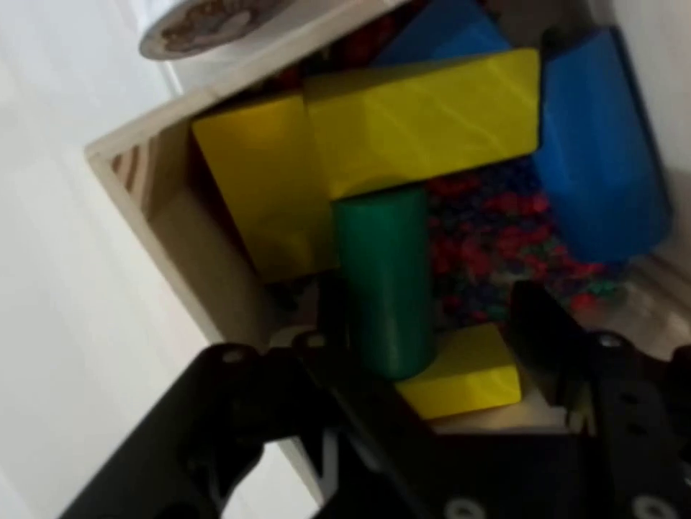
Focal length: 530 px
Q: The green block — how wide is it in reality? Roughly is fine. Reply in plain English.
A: The green block has a width of 26 mm.
